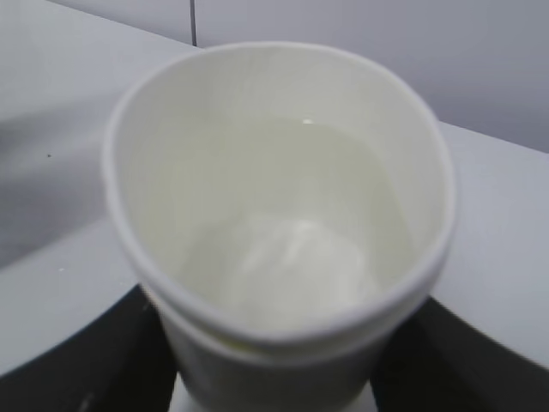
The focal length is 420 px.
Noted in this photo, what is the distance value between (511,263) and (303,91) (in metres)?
0.133

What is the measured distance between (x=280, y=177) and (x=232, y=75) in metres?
0.037

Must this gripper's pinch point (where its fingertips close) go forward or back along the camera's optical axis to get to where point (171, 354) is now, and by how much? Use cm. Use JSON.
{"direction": "back", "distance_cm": 2.2}

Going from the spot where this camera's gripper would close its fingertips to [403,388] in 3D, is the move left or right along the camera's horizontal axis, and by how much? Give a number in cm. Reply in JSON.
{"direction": "right", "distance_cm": 2.7}

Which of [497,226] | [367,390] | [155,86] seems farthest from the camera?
[497,226]

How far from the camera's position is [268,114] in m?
0.114

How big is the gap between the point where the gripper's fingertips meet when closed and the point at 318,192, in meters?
0.029

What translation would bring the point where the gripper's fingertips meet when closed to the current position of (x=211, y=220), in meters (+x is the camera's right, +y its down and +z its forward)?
(-0.018, -0.016, 0.006)

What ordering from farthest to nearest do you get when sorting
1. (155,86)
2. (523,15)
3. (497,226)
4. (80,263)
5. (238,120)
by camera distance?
(523,15), (497,226), (80,263), (238,120), (155,86)

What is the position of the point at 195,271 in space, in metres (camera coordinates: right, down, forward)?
(-0.026, 0.026, 0.132)

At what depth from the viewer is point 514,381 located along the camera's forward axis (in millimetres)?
62

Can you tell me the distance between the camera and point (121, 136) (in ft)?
0.265

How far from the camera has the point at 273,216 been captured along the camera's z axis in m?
0.137

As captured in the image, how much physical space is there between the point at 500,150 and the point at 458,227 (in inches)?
3.78

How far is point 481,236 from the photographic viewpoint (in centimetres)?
19.9

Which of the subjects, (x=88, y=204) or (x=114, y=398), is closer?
(x=114, y=398)

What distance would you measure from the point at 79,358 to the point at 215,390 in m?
0.028

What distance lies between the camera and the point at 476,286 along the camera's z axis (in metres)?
0.173

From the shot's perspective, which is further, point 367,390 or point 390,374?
point 367,390

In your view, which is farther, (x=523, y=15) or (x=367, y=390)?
(x=523, y=15)

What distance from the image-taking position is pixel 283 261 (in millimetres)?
143

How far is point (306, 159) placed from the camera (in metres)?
0.123

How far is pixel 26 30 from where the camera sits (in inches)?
18.62

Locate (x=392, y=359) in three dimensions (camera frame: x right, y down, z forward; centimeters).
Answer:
(2.5, 3.6, 9.1)

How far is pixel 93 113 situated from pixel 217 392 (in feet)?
0.867

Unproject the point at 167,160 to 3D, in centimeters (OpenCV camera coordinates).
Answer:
(-2.6, -0.7, 10.1)

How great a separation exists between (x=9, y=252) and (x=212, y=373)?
15.0 centimetres
